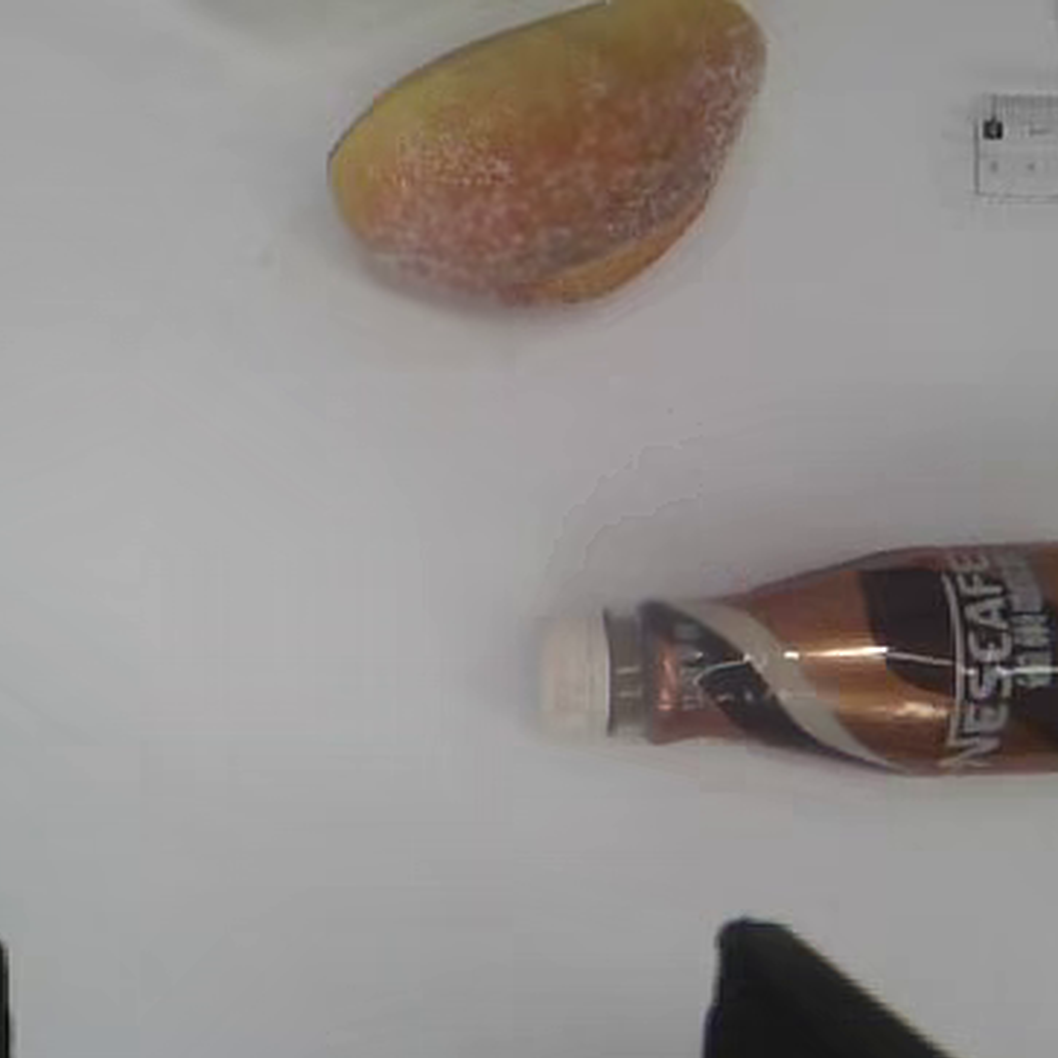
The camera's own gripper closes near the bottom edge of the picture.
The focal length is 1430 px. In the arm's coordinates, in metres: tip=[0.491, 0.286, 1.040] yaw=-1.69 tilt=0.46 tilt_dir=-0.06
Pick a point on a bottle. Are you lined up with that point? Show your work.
Bottle: at (989, 657)
Where the gripper would land: (368, 859)
Gap right in the picture ≈ 0.145 m
Gap up in the picture ≈ 0.053 m
Picture right, in the arm's axes = (cos(yaw), sin(yaw)) = (cos(-1.69), sin(-1.69)) = (-0.119, -0.993)
Picture up, in the arm's axes = (-sin(yaw), cos(yaw)) = (0.993, -0.119)
Move = gap right * picture right + gap up * picture up = 0.145 * (-0.119, -0.993) + 0.053 * (0.993, -0.119) = (0.035, -0.150) m
Target = tip + move = (0.491, 0.286) + (0.035, -0.150) = (0.526, 0.136) m
Distance to move = sqrt(0.035^2 + (-0.150)^2) = 0.154 m
Lined up (within 0.02 m)? 0.154 >= 0.02, so no
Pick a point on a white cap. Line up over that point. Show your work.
White cap: at (575, 654)
Where the gripper would land: (368, 859)
Gap right in the picture ≈ 0.051 m
Gap up in the picture ≈ 0.054 m
Picture right, in the arm's axes = (cos(yaw), sin(yaw)) = (cos(-1.69), sin(-1.69)) = (-0.119, -0.993)
Picture up, in the arm's axes = (-sin(yaw), cos(yaw)) = (0.993, -0.119)
Move = gap right * picture right + gap up * picture up = 0.051 * (-0.119, -0.993) + 0.054 * (0.993, -0.119) = (0.048, -0.057) m
Target = tip + move = (0.491, 0.286) + (0.048, -0.057) = (0.539, 0.229) m
Distance to move = sqrt(0.048^2 + (-0.057)^2) = 0.075 m
Lined up to begin with (within 0.02 m)? 0.075 >= 0.02, so no
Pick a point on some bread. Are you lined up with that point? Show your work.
Bread: at (549, 158)
Where the gripper would land: (368, 859)
Gap right in the picture ≈ 0.041 m
Gap up in the picture ≈ 0.170 m
Picture right, in the arm's axes = (cos(yaw), sin(yaw)) = (cos(-1.69), sin(-1.69)) = (-0.119, -0.993)
Picture up, in the arm's axes = (-sin(yaw), cos(yaw)) = (0.993, -0.119)
Move = gap right * picture right + gap up * picture up = 0.041 * (-0.119, -0.993) + 0.170 * (0.993, -0.119) = (0.164, -0.061) m
Target = tip + move = (0.491, 0.286) + (0.164, -0.061) = (0.655, 0.225) m
Distance to move = sqrt(0.164^2 + (-0.061)^2) = 0.175 m
Lined up (within 0.02 m)? 0.175 >= 0.02, so no
